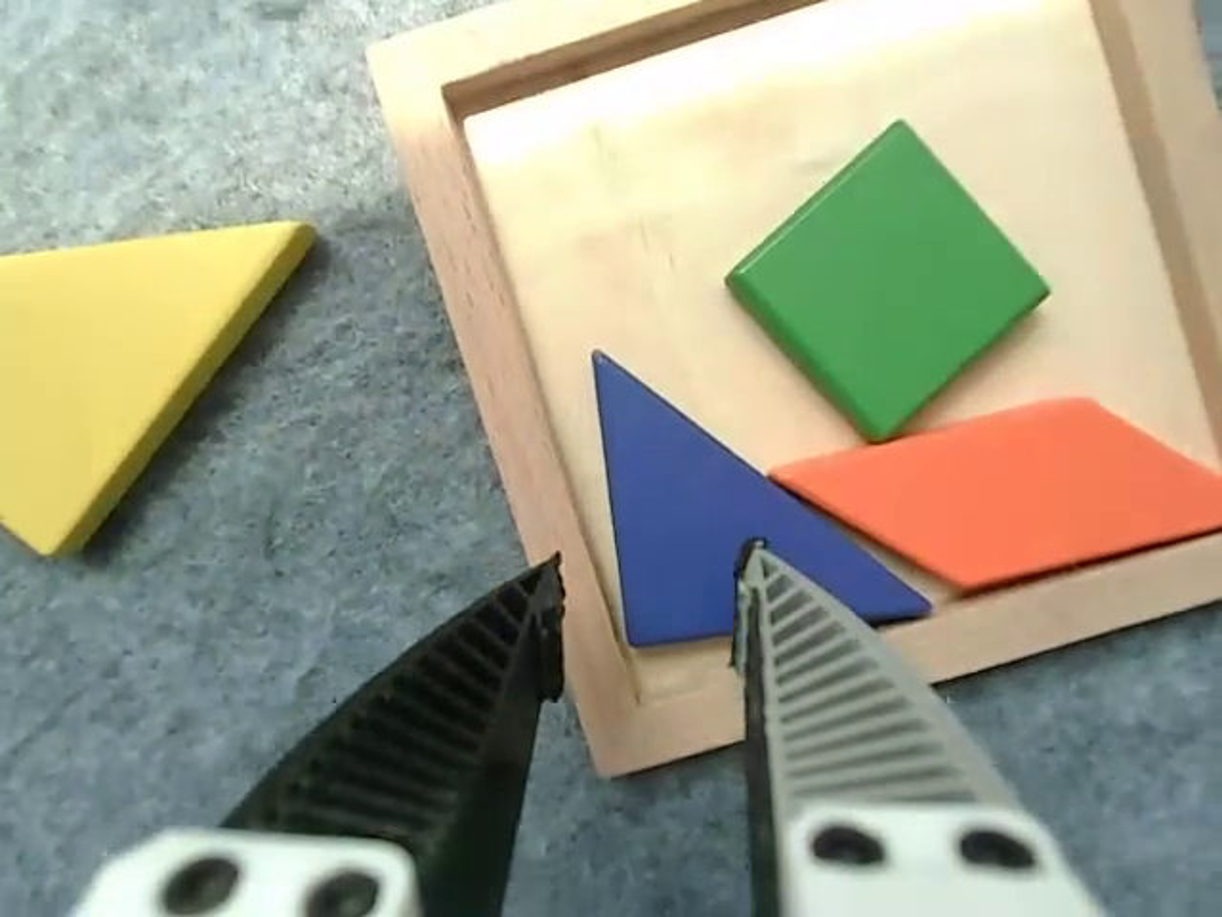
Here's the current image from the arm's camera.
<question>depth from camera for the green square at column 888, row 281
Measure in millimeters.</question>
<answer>That's 130 millimeters.</answer>
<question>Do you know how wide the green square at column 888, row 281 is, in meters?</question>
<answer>Probably around 0.035 meters.</answer>
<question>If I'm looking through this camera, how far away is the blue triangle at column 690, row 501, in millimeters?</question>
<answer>134 millimeters from the camera.</answer>
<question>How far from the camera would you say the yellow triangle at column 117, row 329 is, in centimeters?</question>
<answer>Roughly 13.4 centimeters.</answer>
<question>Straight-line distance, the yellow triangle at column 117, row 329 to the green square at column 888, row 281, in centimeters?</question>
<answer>Somewhere around 11.9 centimeters.</answer>
